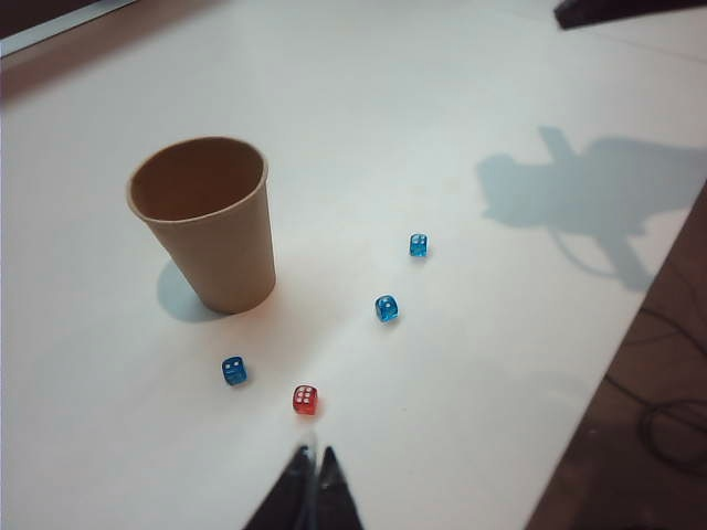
A person stands opposite the camera, facing it. Is 'reach left from the cup' the right advice for getting the red die located at 305,394?
yes

Which direction should the red die located at 305,394 be nudged, left or right, to bring it sideways toward the cup in the picture?
left

Which side of centre, right or left, is the only one the blue die located at 234,370 is present in?
left

